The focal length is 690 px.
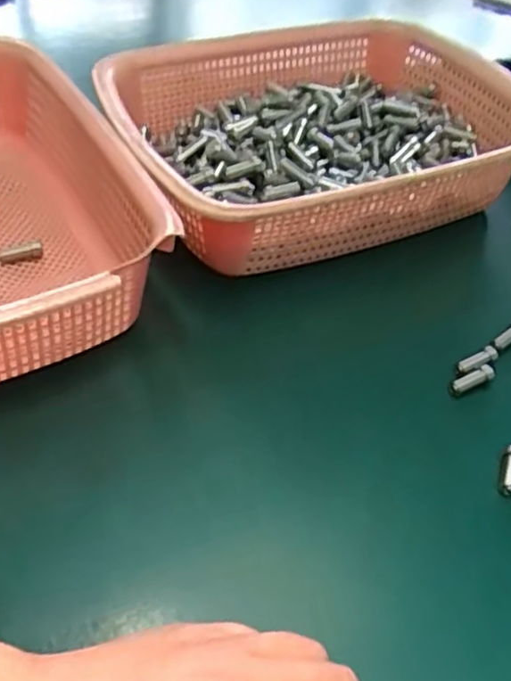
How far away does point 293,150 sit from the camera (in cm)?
49.5

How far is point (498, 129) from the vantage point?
0.513 metres

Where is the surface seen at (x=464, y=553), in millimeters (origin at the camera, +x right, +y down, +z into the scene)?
(103, 105, 342)

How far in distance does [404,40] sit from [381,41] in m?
0.019

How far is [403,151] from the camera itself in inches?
20.02

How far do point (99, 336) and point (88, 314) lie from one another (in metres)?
0.026

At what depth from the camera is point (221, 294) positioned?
44.8 cm

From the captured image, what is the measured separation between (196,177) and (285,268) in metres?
0.083

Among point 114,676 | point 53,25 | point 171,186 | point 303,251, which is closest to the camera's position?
point 114,676

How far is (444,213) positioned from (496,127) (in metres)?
0.090

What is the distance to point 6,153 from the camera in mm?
531

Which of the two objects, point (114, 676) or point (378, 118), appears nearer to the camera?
point (114, 676)

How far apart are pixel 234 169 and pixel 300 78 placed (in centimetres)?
17.0

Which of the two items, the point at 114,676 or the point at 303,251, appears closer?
the point at 114,676

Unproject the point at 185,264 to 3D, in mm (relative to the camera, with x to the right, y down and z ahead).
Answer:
(-47, -51, 459)

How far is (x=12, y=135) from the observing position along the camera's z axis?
1.747 ft

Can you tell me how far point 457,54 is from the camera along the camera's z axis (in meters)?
0.552

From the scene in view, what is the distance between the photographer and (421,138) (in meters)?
0.511

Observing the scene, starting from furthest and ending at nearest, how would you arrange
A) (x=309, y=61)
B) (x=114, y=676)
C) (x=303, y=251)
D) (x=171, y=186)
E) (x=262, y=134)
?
(x=309, y=61) → (x=262, y=134) → (x=303, y=251) → (x=171, y=186) → (x=114, y=676)

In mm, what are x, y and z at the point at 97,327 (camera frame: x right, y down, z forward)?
(-86, -7, 374)

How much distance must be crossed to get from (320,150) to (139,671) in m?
0.381

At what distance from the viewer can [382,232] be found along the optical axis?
0.466 meters

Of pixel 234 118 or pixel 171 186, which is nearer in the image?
pixel 171 186
